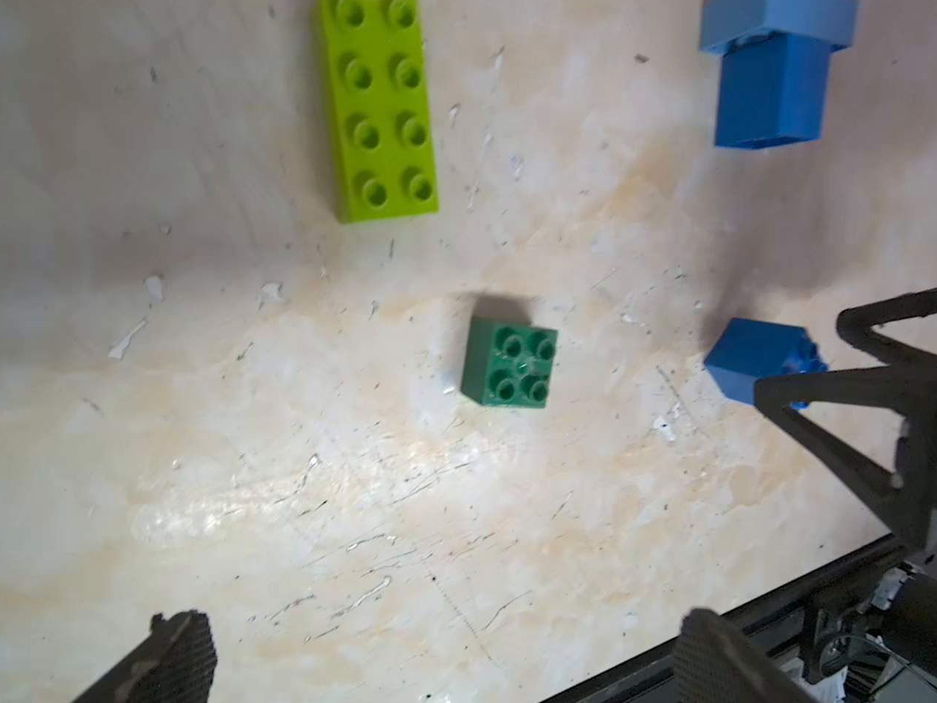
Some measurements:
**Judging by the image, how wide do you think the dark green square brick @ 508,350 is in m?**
0.035 meters.

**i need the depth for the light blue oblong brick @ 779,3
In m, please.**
0.205 meters.

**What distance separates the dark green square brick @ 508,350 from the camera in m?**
0.195 meters.

